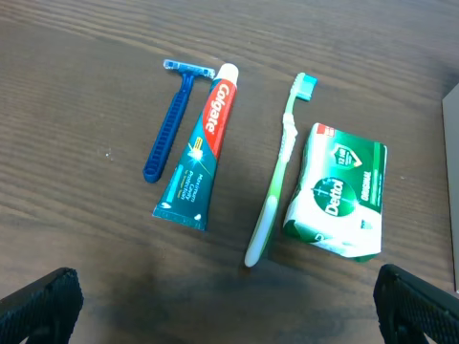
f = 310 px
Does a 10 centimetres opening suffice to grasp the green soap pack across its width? Yes
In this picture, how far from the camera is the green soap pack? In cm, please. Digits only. 18.7
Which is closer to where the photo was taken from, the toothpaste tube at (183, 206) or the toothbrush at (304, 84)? toothpaste tube
